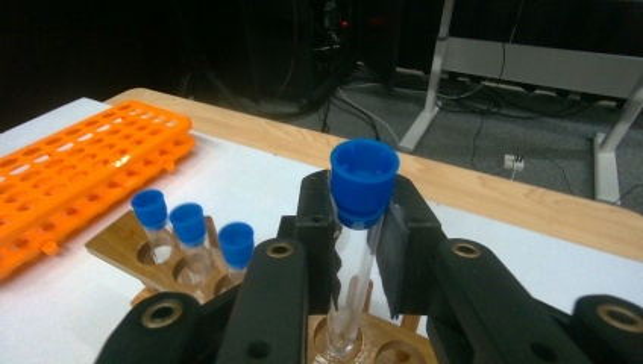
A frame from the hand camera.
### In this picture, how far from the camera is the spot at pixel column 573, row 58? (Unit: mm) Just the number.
1244

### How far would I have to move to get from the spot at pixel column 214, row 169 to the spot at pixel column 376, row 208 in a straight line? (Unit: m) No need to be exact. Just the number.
0.35

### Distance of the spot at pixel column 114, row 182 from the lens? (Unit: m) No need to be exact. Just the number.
0.35

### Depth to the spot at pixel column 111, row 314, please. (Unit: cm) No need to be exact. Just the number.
26

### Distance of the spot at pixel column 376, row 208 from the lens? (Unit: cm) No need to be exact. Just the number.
7

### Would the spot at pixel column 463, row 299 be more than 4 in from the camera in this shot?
no

